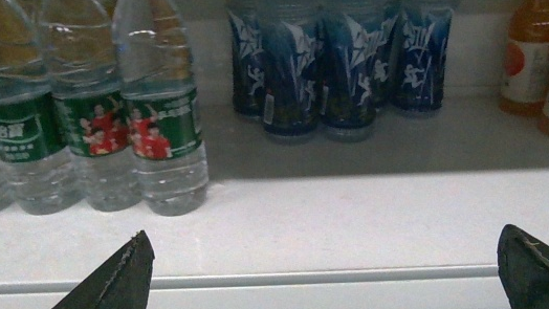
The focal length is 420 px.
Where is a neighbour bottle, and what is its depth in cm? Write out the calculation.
Position in the image: (148, 30)
Edge pixels: (122, 86), (193, 74)
Size in the image = √((193 − 122)² + (86 − 74)²) = 72 px
Real size ≈ 5.6 cm
Distance = focal length × real size / size in the image = 420 × 5.6 / 72 = 32.7 cm
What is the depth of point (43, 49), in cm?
32.8
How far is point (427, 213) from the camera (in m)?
0.387
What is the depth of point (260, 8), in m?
0.449
